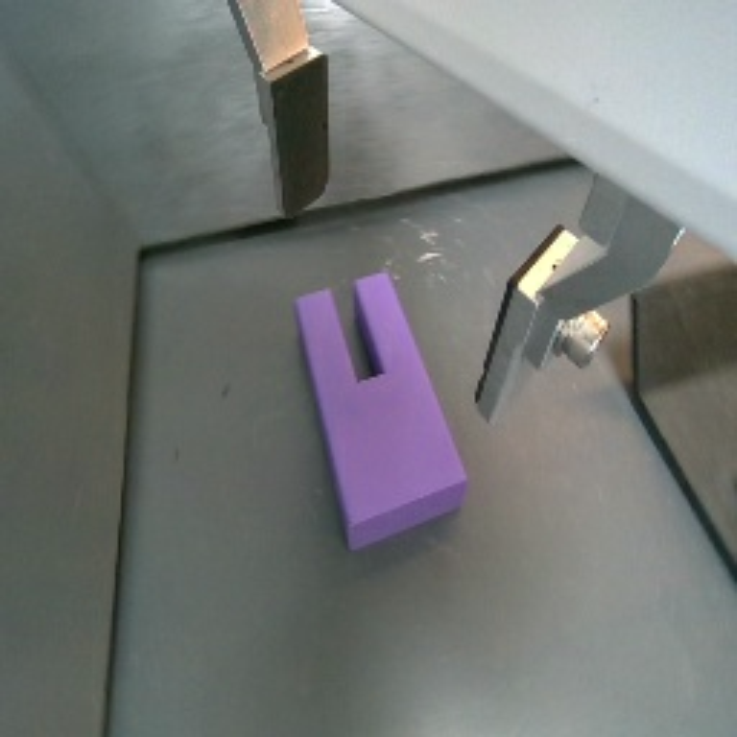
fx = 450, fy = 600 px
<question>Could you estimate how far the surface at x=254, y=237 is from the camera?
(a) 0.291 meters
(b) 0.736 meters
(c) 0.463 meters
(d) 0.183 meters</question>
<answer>(a) 0.291 meters</answer>
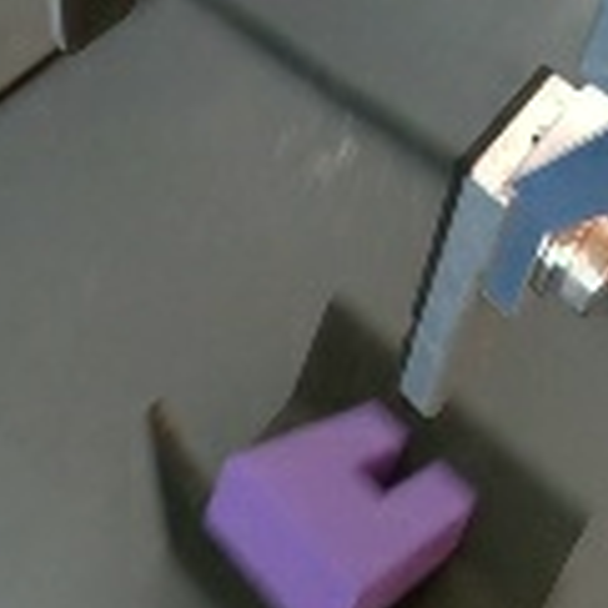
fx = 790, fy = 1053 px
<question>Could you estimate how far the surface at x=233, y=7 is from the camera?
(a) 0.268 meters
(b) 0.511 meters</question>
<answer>(b) 0.511 meters</answer>
